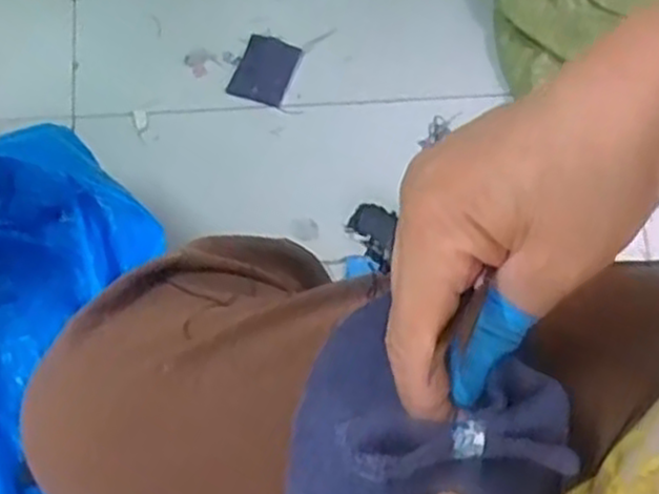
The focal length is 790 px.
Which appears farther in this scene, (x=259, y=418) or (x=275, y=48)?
(x=275, y=48)

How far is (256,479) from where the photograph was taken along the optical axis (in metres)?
0.32

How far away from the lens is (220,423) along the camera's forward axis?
31.3 centimetres

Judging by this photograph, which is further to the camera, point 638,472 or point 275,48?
point 275,48

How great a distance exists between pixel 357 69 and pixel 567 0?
0.25 meters

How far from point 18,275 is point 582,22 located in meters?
0.66

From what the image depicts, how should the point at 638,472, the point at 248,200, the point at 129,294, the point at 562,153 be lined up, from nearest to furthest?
the point at 562,153
the point at 638,472
the point at 129,294
the point at 248,200

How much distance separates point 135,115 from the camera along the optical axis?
0.87 m

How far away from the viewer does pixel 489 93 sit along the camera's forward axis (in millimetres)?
894

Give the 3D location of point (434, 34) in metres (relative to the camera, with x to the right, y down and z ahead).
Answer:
(0.121, -0.245, 0.913)

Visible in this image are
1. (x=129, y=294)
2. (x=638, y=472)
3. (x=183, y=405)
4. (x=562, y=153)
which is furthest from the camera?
(x=129, y=294)

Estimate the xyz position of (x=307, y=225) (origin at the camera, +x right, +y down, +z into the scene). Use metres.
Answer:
(-0.024, -0.023, 0.847)

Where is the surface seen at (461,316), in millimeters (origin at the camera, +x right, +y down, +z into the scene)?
(42, 22, 254)

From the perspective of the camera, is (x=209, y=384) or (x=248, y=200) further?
(x=248, y=200)

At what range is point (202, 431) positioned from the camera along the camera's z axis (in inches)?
12.37

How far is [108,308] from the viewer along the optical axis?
1.203ft

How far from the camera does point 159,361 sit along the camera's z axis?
325 mm

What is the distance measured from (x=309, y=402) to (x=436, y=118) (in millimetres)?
633

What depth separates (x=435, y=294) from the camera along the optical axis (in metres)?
0.25

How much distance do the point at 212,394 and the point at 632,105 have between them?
187 mm

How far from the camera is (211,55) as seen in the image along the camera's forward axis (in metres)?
0.90

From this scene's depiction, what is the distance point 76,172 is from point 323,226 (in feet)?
0.98

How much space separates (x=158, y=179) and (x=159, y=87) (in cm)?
11.1
